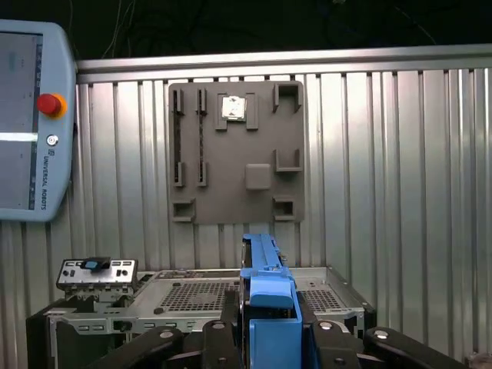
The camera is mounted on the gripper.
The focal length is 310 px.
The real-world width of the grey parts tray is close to 193 mm.
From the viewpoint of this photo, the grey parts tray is 467 mm away.
